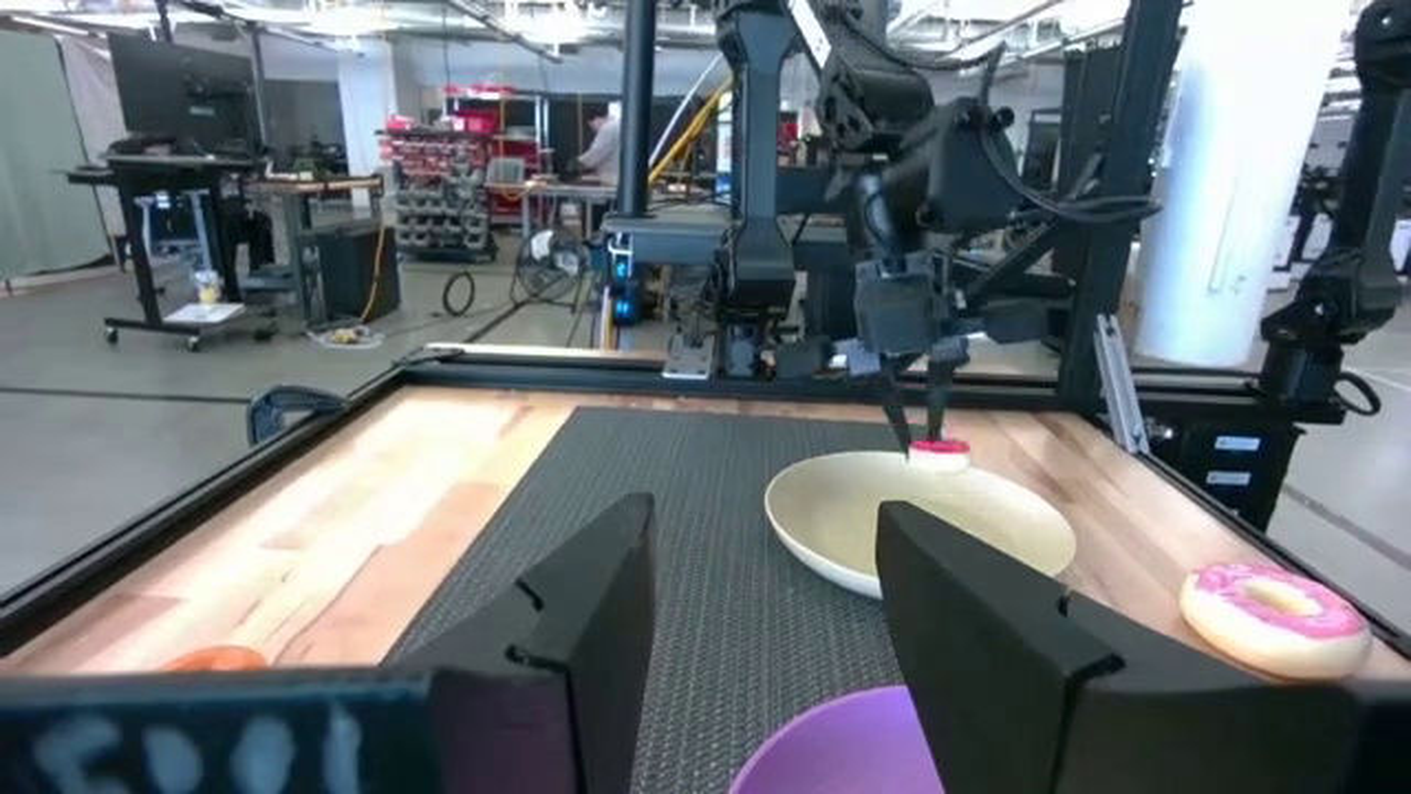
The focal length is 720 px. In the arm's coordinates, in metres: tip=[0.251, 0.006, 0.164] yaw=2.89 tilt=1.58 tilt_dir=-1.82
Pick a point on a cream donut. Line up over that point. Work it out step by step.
Cream donut: at (1271, 618)
Going straight down, the gripper lands: below the picture
Offset right in the picture ~ 0.277 m
Offset up in the picture ~ 0.203 m
Picture right, in the arm's axes = (cos(yaw), sin(yaw)) = (cos(2.89), sin(2.89)) = (-0.969, 0.249)
Picture up, in the arm's axes = (-sin(yaw), cos(yaw)) = (-0.249, -0.969)
Move = offset right * picture right + offset up * picture up = 0.277 * (-0.969, 0.249) + 0.203 * (-0.249, -0.969) = (-0.319, -0.128) m
New position = tip + move = (0.251, 0.006) + (-0.319, -0.128) = (-0.068, -0.122) m
Length of the move = sqrt((-0.319)**2 + (-0.128)**2) = 0.344 m
Lined up already (within 0.02 m)? 0.344 >= 0.02, so no
